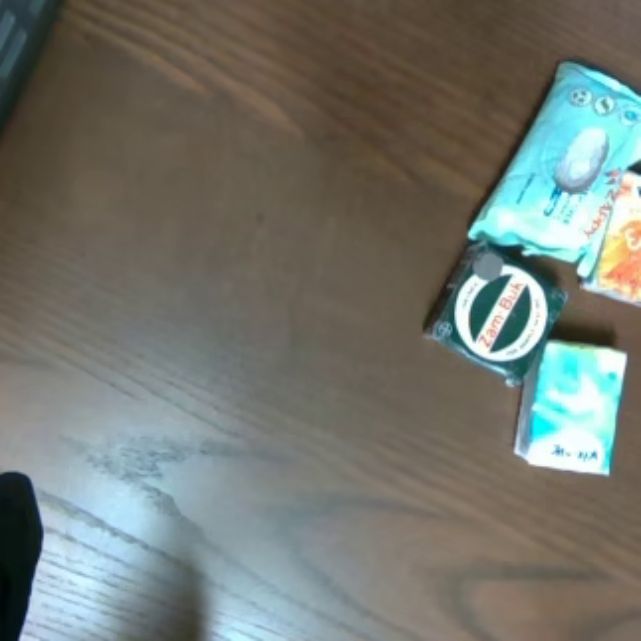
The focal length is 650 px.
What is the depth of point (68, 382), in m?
0.374
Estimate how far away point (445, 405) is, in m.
0.398
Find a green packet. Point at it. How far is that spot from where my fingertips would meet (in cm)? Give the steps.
Where the fingertips would meet: at (338, 513), depth: about 9.5 cm
Green packet: at (495, 312), depth: about 37.7 cm
Forward = object depth - fingertip depth = 37.7 - 9.5 = 28.2 cm
Right of the fingertips: about 8.9 cm
Down from the fingertips: about -1.8 cm
Distance = sqrt(forward^2 + right^2 + down^2) = sqrt(28.2^2 + 8.9^2 + (-1.8)^2) = 29.6 cm
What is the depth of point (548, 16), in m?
0.410
